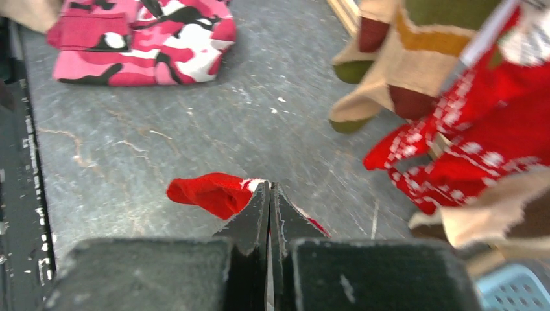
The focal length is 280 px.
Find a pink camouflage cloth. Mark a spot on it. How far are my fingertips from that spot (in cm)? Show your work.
Where the fingertips would meet: pixel (270, 188), depth ≈ 15.0 cm
Pink camouflage cloth: pixel (124, 48), depth ≈ 42.7 cm
Ahead = object depth − fingertip depth = 42.7 − 15.0 = 27.7 cm
Right of the fingertips ≈ -22.6 cm
Down from the fingertips ≈ -18.3 cm
Total distance = √(ahead² + right² + down²) = √(27.7² + (-22.6)² + (-18.3)²) = 40.2 cm
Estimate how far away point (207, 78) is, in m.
0.434
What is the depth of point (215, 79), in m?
0.453
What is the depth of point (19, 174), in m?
0.370
